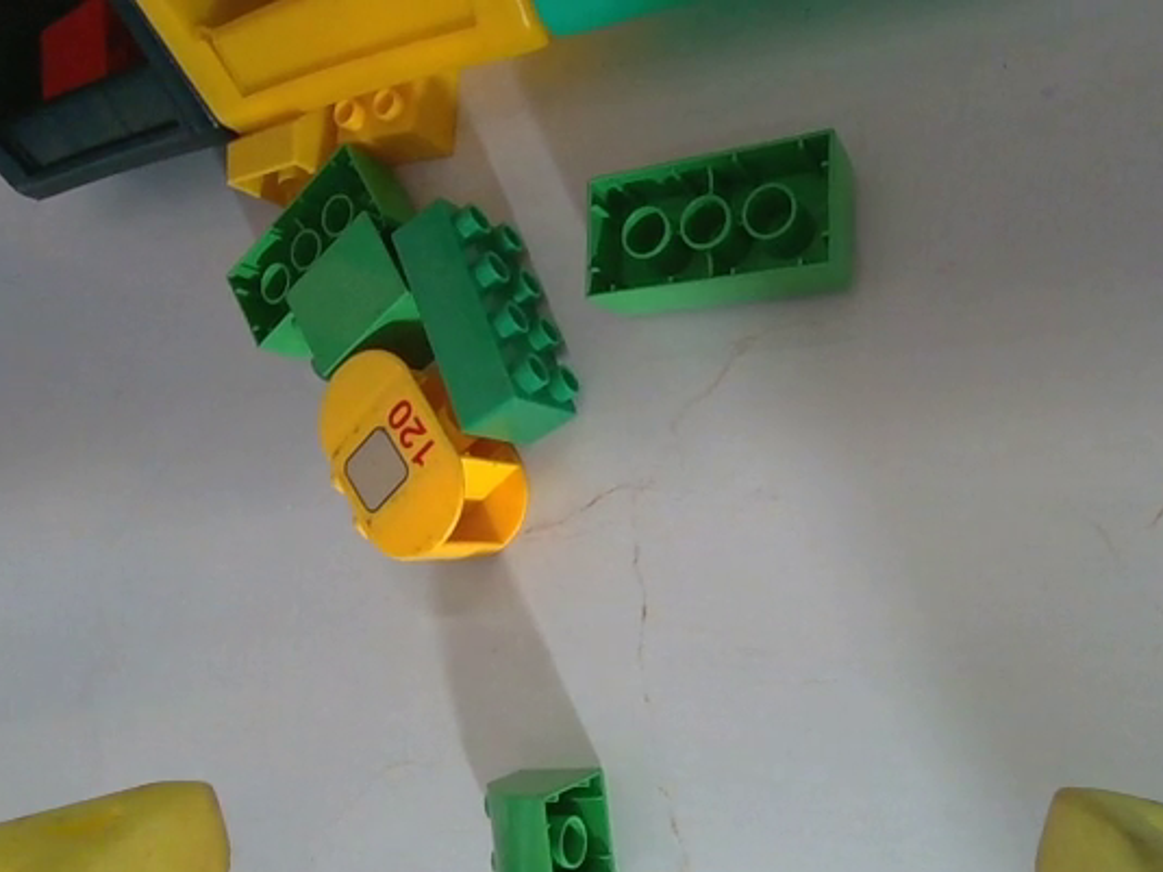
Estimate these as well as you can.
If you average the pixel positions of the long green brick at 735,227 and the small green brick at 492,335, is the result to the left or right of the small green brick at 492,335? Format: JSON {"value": "right"}
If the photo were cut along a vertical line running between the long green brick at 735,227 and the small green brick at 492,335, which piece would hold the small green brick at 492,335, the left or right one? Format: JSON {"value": "left"}
